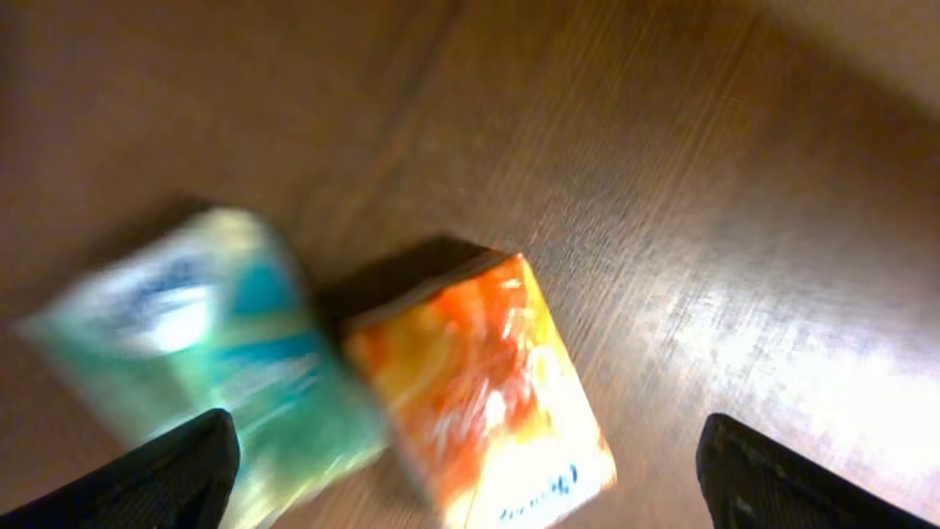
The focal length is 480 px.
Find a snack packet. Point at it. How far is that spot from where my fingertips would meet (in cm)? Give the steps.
Where the fingertips would meet: pixel (464, 437), depth ≈ 9.5 cm
Snack packet: pixel (458, 353), depth ≈ 12.5 cm
Forward = object depth − fingertip depth = 12.5 − 9.5 = 3.0 cm
Right of the fingertips ≈ -0.2 cm
Down from the fingertips ≈ -1.1 cm
Straight-line distance = √(forward² + right² + down²) = √(3.0² + (-0.2)² + (-1.1)²) = 3.2 cm
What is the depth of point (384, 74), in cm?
13.5
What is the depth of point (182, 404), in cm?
13.1
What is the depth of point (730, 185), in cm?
15.5
